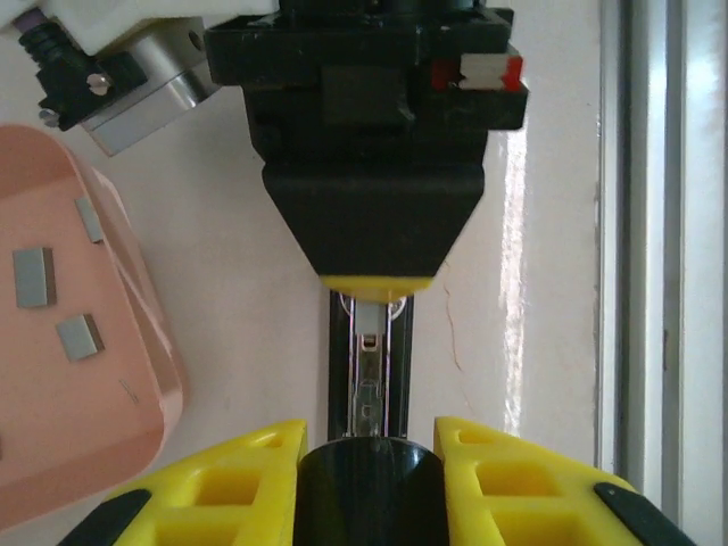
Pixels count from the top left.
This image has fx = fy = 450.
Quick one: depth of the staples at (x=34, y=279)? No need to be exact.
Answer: roughly 18 cm
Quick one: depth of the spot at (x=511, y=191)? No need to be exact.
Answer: roughly 20 cm
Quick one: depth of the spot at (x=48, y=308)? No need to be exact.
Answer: roughly 19 cm
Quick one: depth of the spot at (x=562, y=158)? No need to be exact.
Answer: roughly 21 cm
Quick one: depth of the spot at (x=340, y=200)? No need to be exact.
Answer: roughly 12 cm
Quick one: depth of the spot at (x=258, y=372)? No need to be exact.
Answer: roughly 20 cm
